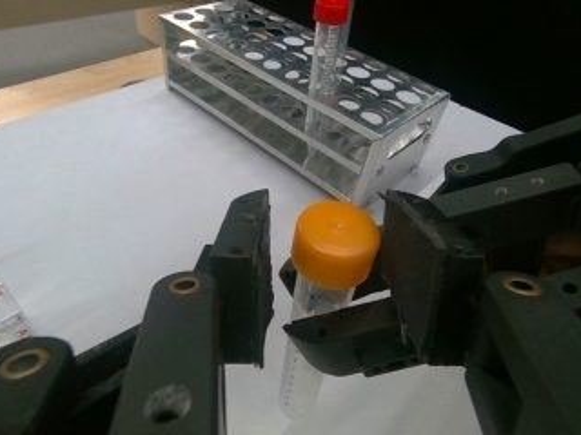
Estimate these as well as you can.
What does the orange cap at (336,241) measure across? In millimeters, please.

19 millimeters.

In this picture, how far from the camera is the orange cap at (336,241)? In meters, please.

0.091 meters.

